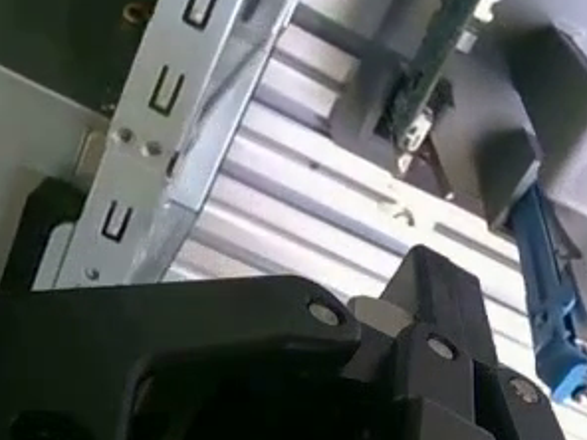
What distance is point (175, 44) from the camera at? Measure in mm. Around 188 mm.
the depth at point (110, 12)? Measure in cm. Around 28.0 cm.
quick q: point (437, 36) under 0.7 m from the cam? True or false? True.
